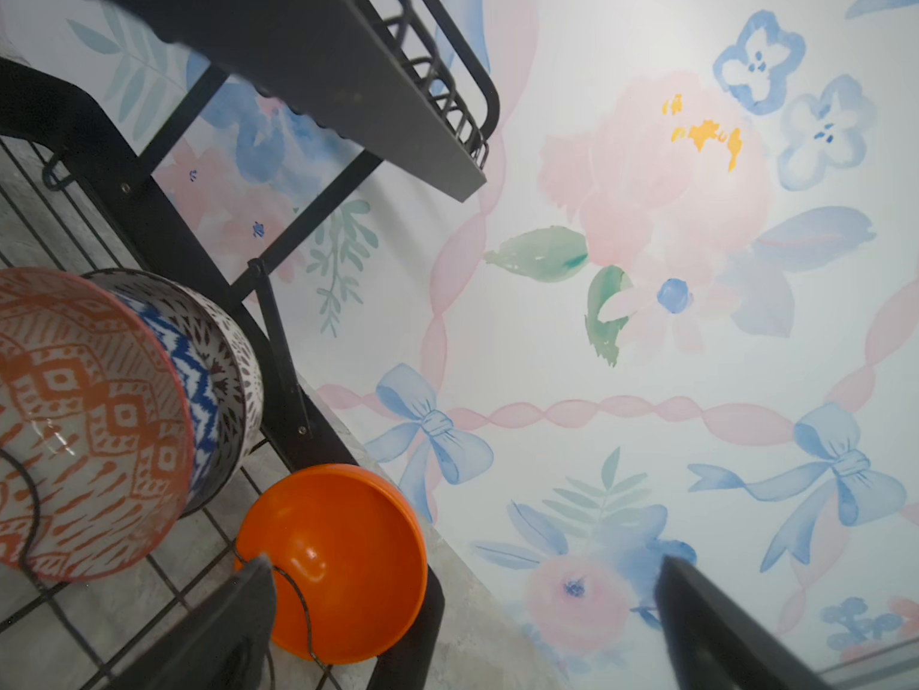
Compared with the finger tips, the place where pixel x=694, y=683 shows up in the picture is lower.
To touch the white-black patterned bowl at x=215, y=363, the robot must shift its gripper 4 inches left, 0 inches up and 4 inches forward.
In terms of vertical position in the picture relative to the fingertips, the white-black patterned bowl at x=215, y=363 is further up.
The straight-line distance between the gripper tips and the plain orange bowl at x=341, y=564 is 7 inches.
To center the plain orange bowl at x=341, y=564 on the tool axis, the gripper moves 3 inches left and 5 inches down.
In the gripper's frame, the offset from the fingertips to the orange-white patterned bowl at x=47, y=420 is 8 inches left, 1 inch down and 4 inches forward.
